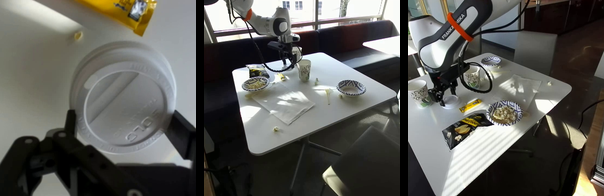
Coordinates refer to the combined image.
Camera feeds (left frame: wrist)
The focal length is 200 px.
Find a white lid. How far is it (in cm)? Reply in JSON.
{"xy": [124, 103], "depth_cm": 16.0}
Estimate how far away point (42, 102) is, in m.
0.191
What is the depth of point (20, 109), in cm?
19.4
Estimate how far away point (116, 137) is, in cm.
17.0
